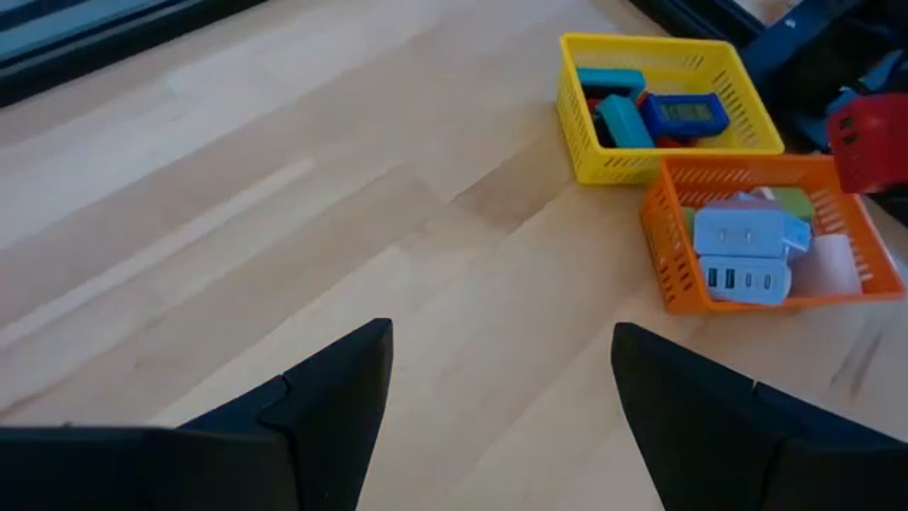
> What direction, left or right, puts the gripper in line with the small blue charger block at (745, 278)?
Hmm, right.
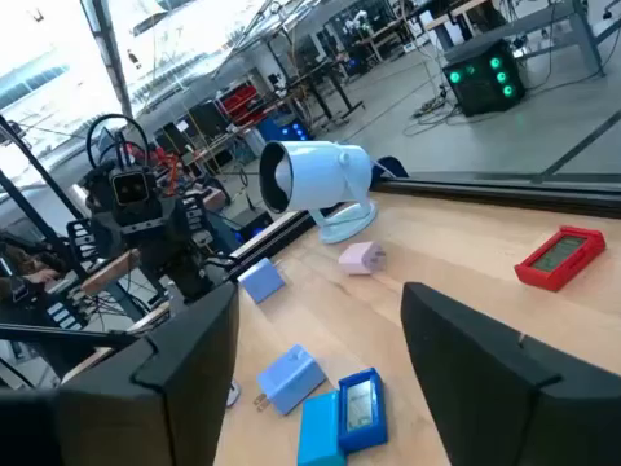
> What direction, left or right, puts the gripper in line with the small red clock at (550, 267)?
Hmm, right.
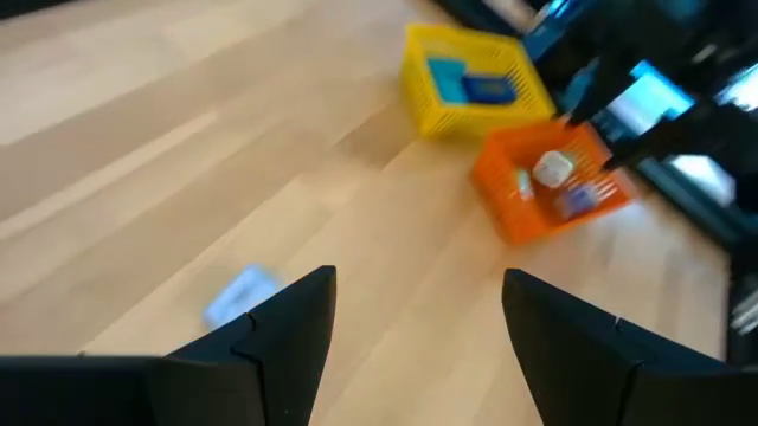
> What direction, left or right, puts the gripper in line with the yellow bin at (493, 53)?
Hmm, right.
